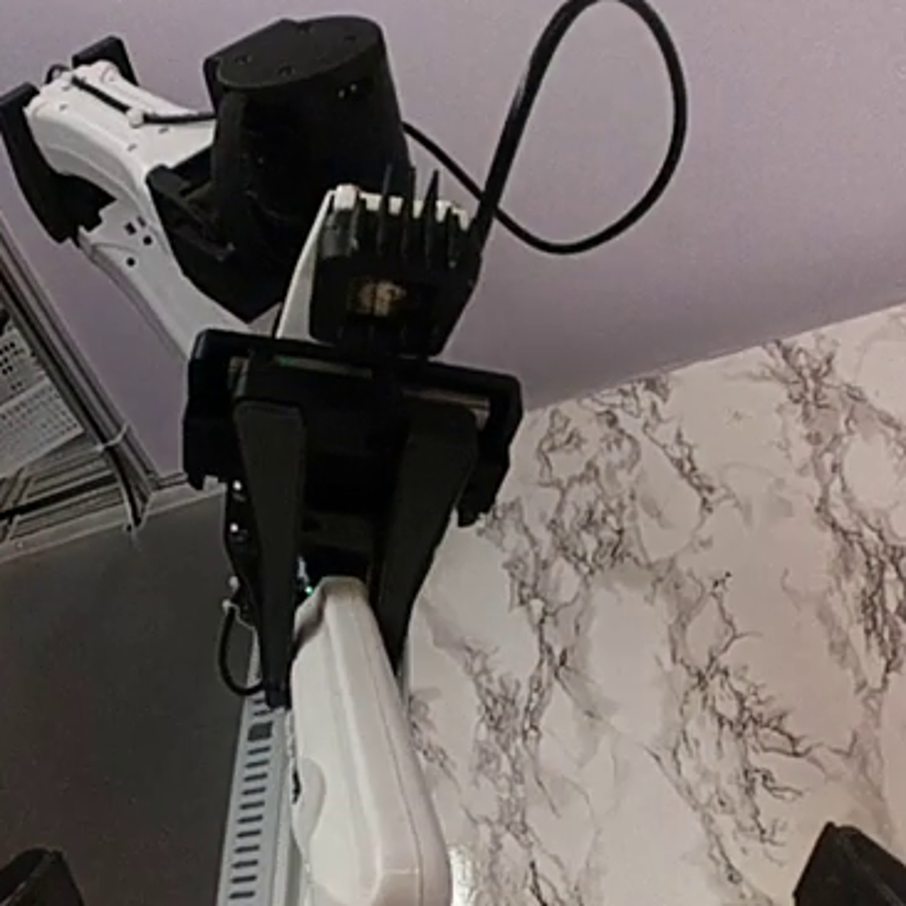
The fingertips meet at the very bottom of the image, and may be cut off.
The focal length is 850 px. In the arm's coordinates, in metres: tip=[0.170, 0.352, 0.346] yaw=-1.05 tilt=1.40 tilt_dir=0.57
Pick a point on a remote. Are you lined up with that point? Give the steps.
Remote: at (360, 837)
Where the gripper would land if lowered vertically: below the picture
Offset right in the picture ≈ -0.022 m
Offset up in the picture ≈ 0.026 m
Picture right, in the arm's axes = (cos(yaw), sin(yaw)) = (cos(-1.05), sin(-1.05)) = (0.498, -0.867)
Picture up, in the arm's axes = (-sin(yaw), cos(yaw)) = (0.867, 0.498)
Move = offset right × picture right + offset up × picture up = -0.022 × (0.498, -0.867) + 0.026 × (0.867, 0.498) = (0.012, 0.032) m
New position = tip + move = (0.170, 0.352) + (0.012, 0.032) = (0.182, 0.384) m
Length of the move = √(0.012² + 0.032²) = 0.034 m
Lined up (within 0.02 m)? 0.034 ≥ 0.02, so no
